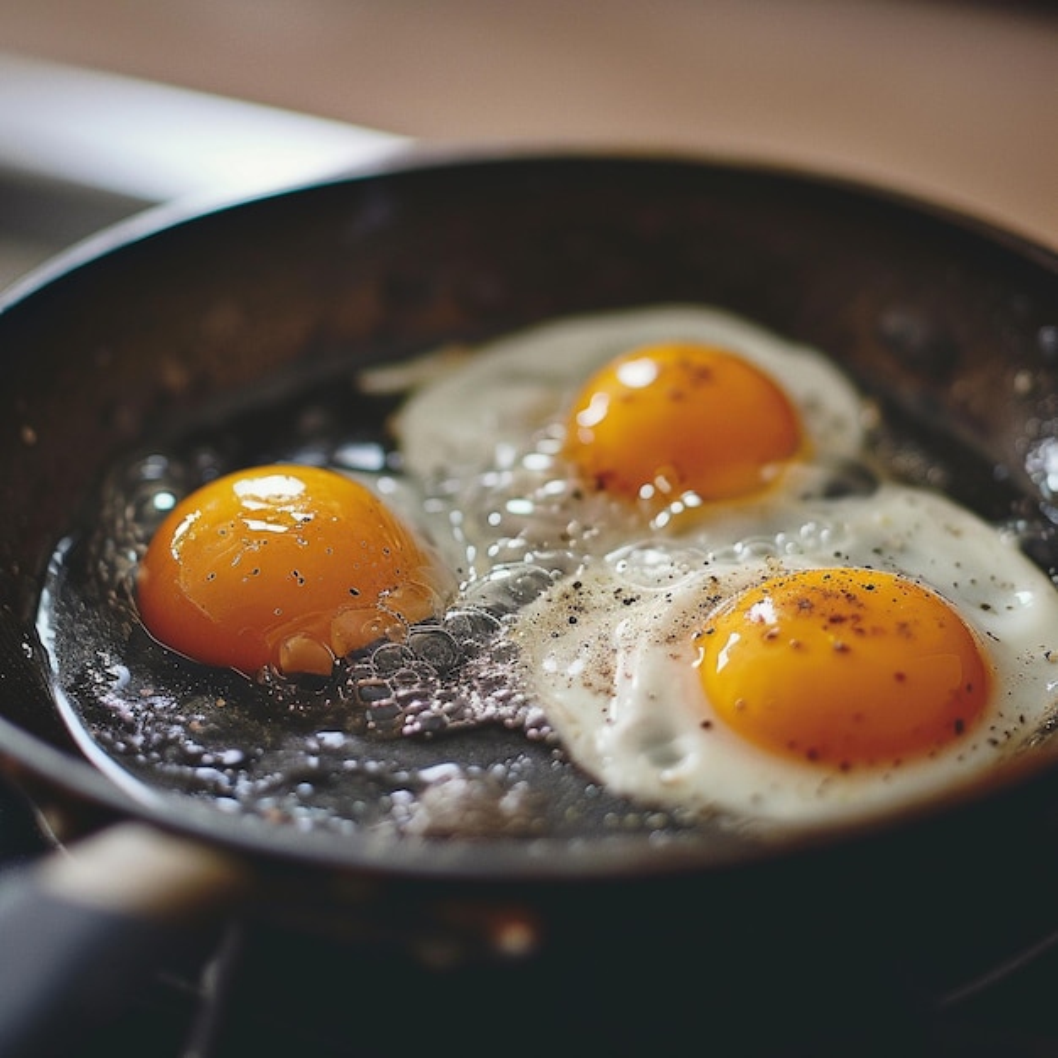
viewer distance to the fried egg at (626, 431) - 31.5cm
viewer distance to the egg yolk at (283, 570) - 28.6cm
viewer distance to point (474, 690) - 28.0cm
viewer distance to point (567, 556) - 30.1cm
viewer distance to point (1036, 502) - 31.3cm
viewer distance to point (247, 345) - 34.8cm
